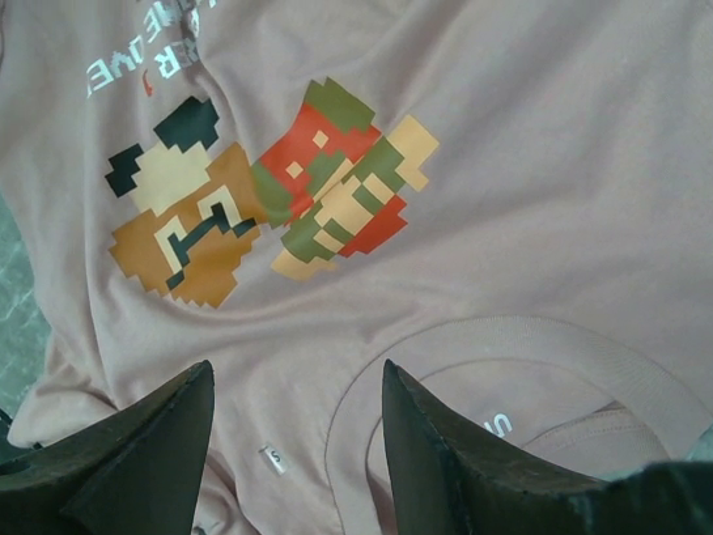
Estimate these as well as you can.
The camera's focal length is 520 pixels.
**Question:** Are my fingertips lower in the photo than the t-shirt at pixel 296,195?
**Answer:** Yes.

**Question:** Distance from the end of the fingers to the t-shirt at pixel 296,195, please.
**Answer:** Distance from the fingertips to the t-shirt at pixel 296,195: 144 mm.

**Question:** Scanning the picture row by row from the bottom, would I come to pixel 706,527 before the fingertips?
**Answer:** Yes.

